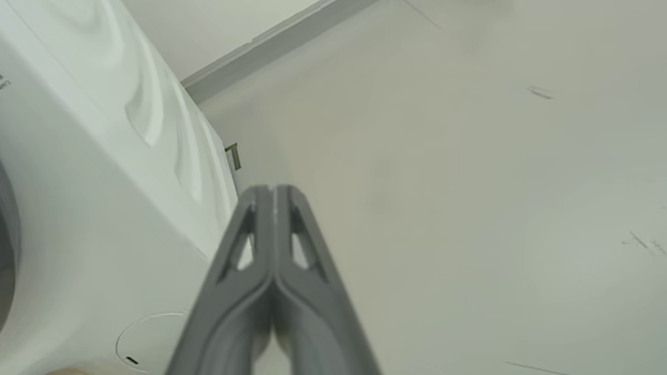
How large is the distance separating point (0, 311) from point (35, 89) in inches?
8.48

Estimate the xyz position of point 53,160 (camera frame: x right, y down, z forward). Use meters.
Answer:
(-0.244, -0.024, 0.428)

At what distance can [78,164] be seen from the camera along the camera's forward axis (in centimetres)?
43.9

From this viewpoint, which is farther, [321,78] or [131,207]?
[321,78]

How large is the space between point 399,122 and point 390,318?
366 millimetres

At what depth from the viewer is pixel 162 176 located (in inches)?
21.85

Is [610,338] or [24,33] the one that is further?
[610,338]

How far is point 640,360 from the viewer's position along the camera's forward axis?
1.660 ft

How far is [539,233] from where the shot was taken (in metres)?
0.64

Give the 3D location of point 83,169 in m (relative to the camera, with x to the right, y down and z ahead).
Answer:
(-0.224, -0.016, 0.443)

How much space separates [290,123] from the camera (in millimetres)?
1024

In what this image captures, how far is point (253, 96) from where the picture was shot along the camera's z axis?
3.810ft

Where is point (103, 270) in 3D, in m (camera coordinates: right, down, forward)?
(-0.237, 0.086, 0.513)

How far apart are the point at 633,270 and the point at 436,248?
8.06 inches

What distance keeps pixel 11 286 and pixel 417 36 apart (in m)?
0.85

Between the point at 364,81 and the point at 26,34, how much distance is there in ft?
2.28

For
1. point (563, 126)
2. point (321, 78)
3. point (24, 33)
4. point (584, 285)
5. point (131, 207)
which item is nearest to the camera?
point (24, 33)

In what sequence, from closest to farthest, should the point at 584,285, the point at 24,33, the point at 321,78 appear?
the point at 24,33 < the point at 584,285 < the point at 321,78

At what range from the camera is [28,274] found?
0.48 metres

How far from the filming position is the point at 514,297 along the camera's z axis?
59.7 cm

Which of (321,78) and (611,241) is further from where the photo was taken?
(321,78)

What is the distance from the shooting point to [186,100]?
3.171ft

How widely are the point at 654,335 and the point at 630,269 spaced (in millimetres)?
76
